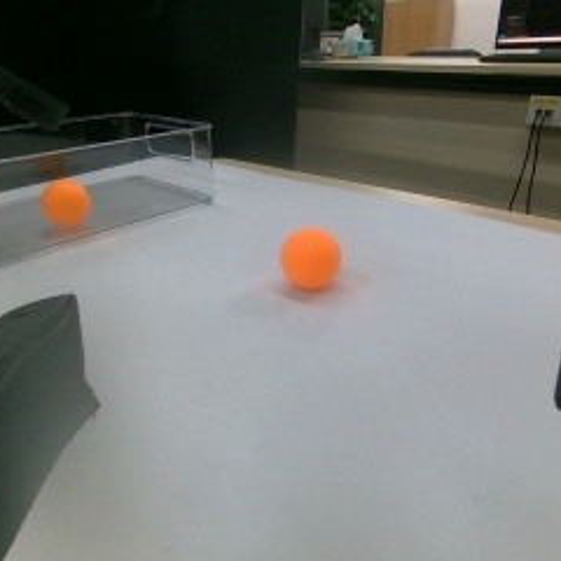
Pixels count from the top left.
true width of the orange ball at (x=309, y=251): 3.7 centimeters
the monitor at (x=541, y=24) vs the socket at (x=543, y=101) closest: the socket
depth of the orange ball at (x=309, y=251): 31.9 centimeters
